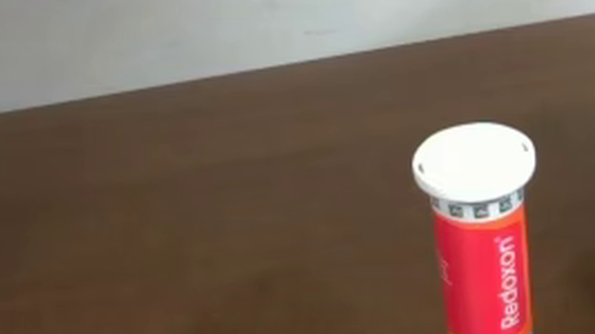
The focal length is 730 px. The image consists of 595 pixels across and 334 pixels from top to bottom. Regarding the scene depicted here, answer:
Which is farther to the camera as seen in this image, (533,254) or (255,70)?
(255,70)

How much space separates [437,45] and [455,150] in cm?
42.3

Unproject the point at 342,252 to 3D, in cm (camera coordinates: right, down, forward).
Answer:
(2.5, 4.7, 39.7)

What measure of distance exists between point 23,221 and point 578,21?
1.502ft

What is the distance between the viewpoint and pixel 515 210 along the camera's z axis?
0.190 metres

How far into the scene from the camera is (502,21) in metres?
0.610

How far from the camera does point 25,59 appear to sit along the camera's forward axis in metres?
0.661

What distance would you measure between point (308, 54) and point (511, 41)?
175 mm

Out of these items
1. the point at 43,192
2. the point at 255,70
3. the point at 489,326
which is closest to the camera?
the point at 489,326

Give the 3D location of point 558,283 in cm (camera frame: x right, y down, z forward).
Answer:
(12.5, 5.6, 33.9)

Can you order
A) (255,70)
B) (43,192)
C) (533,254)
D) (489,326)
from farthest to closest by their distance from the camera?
(255,70) → (43,192) → (533,254) → (489,326)

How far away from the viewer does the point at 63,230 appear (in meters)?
0.484

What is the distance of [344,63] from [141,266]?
272 mm

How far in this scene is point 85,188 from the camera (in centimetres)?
52.6

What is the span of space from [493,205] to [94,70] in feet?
1.766

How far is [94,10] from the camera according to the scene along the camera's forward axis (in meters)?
0.633

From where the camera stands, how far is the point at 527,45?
573mm

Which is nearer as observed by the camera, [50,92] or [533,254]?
[533,254]

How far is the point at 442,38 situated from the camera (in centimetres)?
61.7

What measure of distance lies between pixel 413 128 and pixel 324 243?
13.2cm

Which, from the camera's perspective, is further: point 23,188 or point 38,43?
point 38,43

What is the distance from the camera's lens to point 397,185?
44.1 centimetres

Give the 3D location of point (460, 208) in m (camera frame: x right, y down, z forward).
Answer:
(0.043, 0.011, 0.188)
